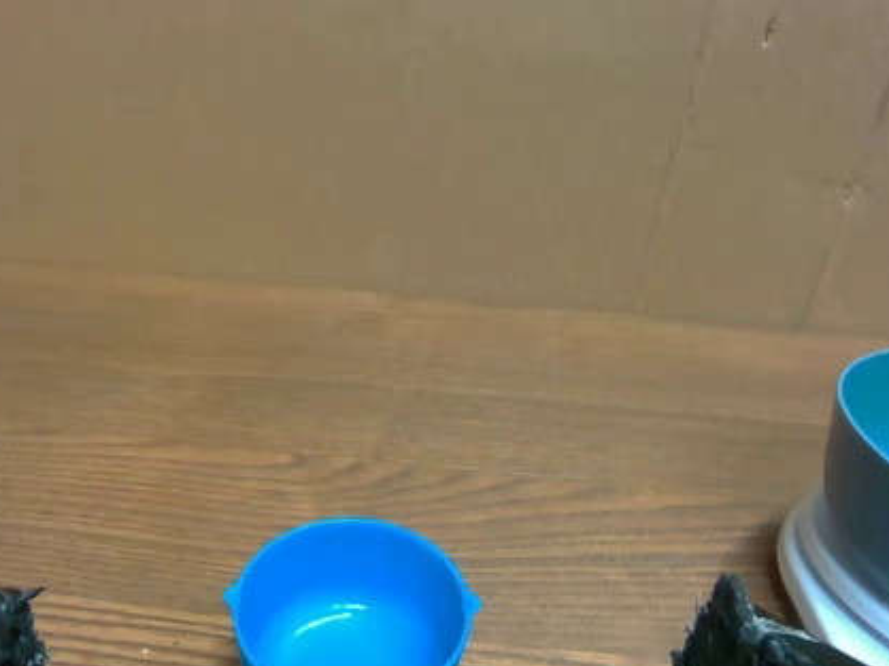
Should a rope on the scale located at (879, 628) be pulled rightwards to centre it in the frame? No
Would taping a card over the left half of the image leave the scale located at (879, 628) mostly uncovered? Yes
